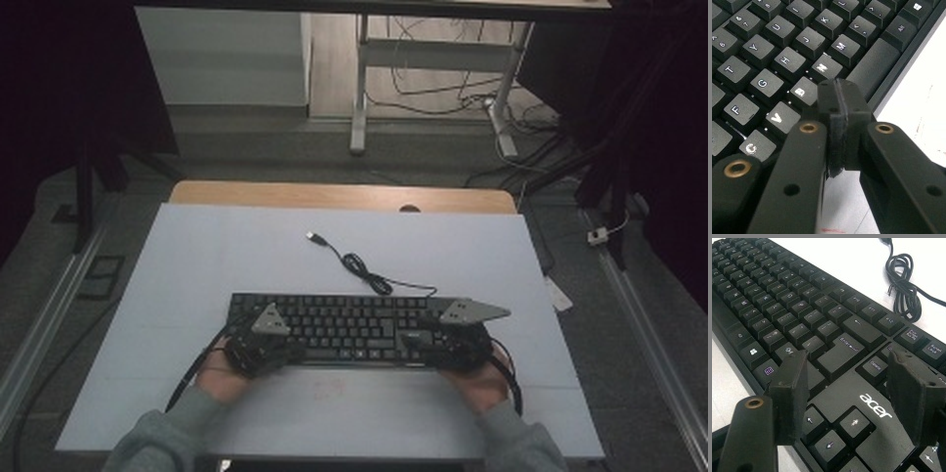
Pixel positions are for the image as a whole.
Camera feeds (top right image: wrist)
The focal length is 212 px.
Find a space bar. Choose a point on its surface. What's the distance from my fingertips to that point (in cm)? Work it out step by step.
Where the fingertips would meet: pixel (829, 107), depth: about 10.8 cm
Space bar: pixel (872, 60), depth: about 12.4 cm
Forward = object depth - fingertip depth = 12.4 - 10.8 = 1.6 cm
Right of the fingertips: about 2.6 cm
Down from the fingertips: about -2.8 cm
Distance = sqrt(forward^2 + right^2 + down^2) = sqrt(1.6^2 + 2.6^2 + (-2.8)^2) = 4.1 cm
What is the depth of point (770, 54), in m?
0.119
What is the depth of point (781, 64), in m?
0.116
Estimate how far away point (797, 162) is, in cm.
6.2
